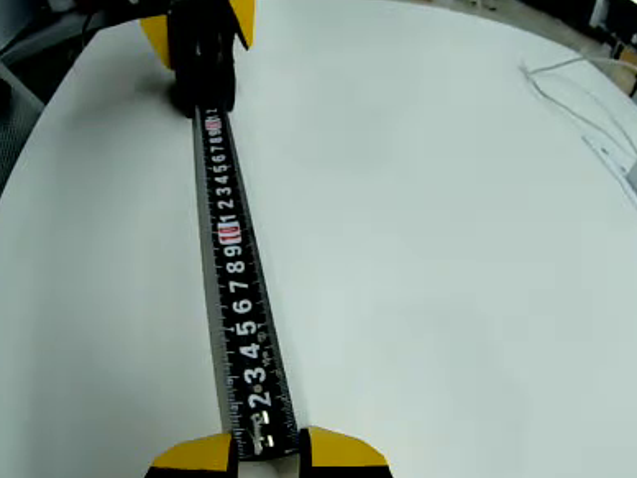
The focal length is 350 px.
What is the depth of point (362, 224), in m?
0.179
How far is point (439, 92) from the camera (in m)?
0.253
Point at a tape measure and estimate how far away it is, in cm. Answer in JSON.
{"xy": [250, 363], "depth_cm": 13.3}
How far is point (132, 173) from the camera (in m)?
0.209
